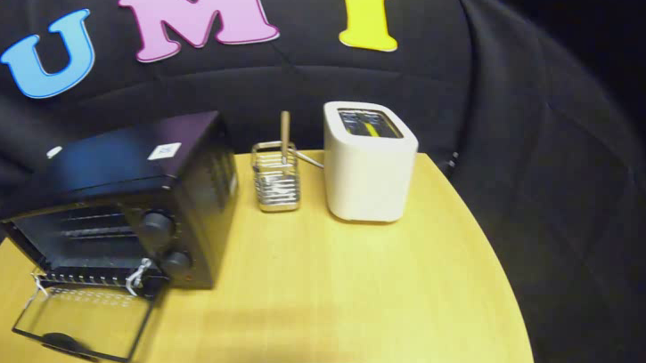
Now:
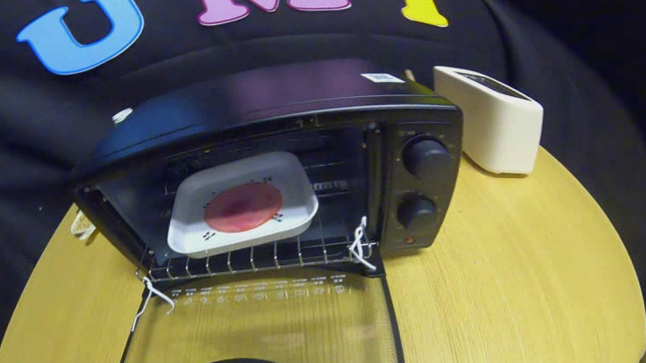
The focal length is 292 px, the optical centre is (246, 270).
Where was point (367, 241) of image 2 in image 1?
[149, 274]
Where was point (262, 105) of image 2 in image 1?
[79, 182]
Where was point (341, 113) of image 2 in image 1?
[99, 196]
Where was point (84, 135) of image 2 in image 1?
[47, 148]
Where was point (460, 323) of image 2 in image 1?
[211, 348]
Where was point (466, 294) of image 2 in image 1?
[229, 326]
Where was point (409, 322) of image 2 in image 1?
[173, 337]
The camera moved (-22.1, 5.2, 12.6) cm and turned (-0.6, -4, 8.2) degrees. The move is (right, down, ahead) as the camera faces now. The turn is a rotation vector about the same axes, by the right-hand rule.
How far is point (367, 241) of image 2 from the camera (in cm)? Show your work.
In image 1: (149, 274)
Lens distortion: too large to triangulate
Depth ≈ 26.4 cm
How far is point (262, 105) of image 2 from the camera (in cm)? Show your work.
In image 1: (79, 182)
Lens distortion: too large to triangulate
Depth ≈ 20.1 cm
